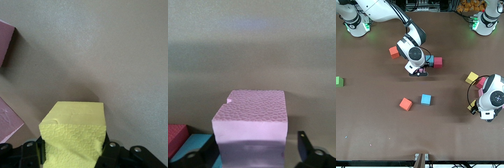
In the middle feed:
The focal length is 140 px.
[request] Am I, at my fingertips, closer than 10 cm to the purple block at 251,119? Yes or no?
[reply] yes
